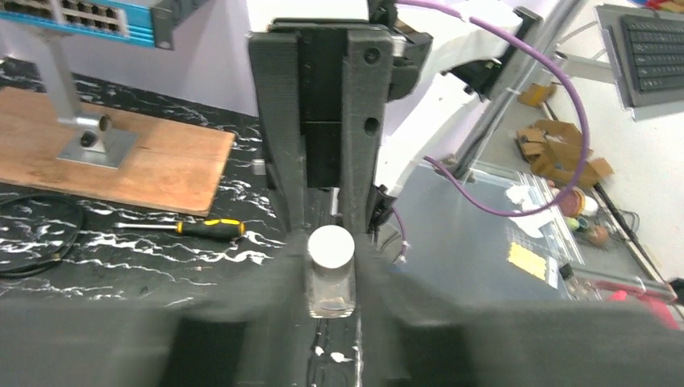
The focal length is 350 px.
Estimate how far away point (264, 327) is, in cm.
5.9
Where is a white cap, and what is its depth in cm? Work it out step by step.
Location: (331, 241)
Edge pixels: (307, 247), (354, 247)
Size in pixels = 354 - 307 = 47 px
True size ≈ 1.6 cm
Depth = focal length · true size / size in pixels = 350 · 1.6 / 47 = 11.9 cm
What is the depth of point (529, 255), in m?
0.756
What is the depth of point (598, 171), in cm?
245.3
